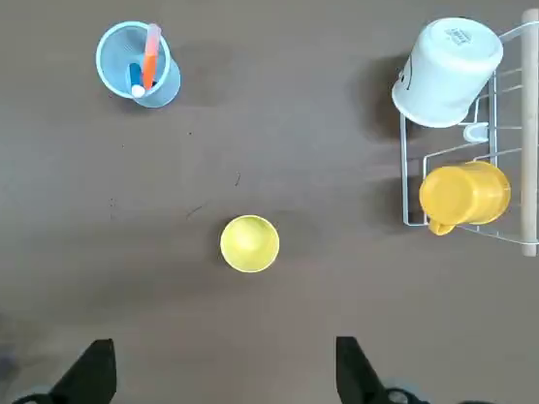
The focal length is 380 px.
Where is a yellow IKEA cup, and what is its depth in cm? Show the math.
Location: (471, 192)
Endpoints: (421, 206), (509, 183)
Size in pixels = √((509 − 421)² + (206 − 183)²) = 91 px
Real size ≈ 9.9 cm
Depth = focal length × real size ÷ size in pixels = 380 × 9.9 ÷ 91 = 41.3 cm
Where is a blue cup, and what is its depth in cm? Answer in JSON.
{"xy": [122, 44], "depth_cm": 47.6}
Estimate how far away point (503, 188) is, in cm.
41.7
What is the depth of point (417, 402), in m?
0.093
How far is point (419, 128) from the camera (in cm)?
54.2
